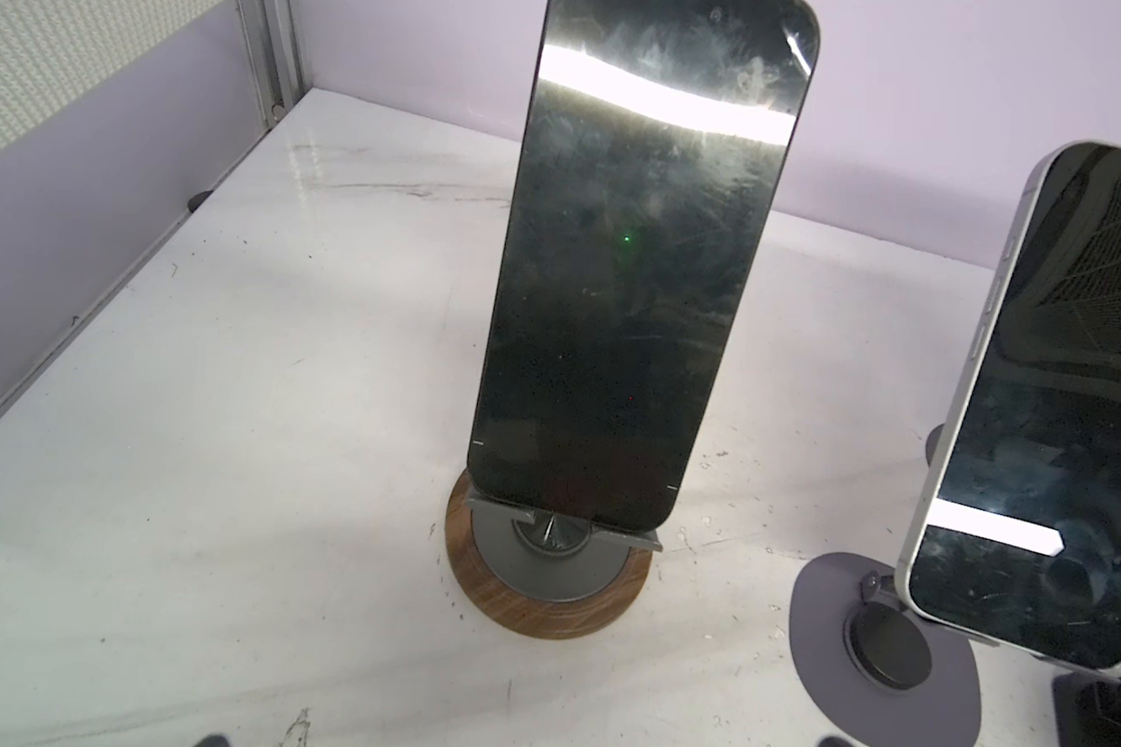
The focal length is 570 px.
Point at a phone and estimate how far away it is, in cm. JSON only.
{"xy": [674, 58], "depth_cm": 14.9}
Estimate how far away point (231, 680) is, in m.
0.213
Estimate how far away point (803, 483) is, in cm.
29.4
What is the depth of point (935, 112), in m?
0.388
